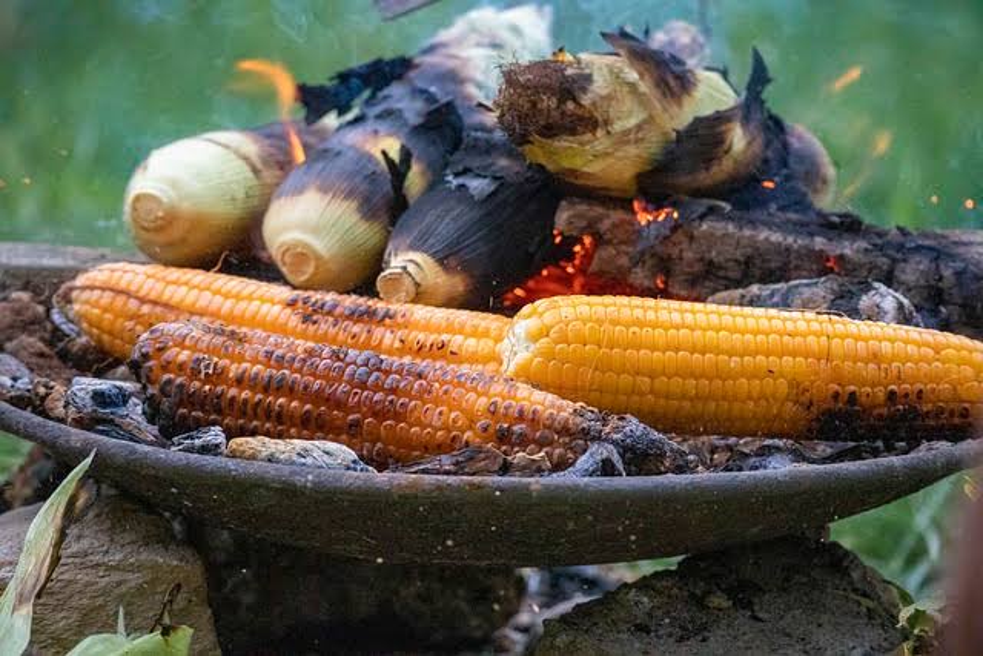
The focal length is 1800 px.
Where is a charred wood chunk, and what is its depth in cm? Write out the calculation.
Pixel: (828, 298)
Edges: (707, 298), (917, 311)
Size in pixels = √((917 - 707)² + (311 - 298)²) = 210 px
Actual size ≈ 7.5 cm
Depth = focal length · actual size / size in pixels = 1800 · 7.5 / 210 = 64.3 cm
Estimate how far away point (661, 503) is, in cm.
49.9
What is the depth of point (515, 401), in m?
0.537
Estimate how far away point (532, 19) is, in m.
0.885
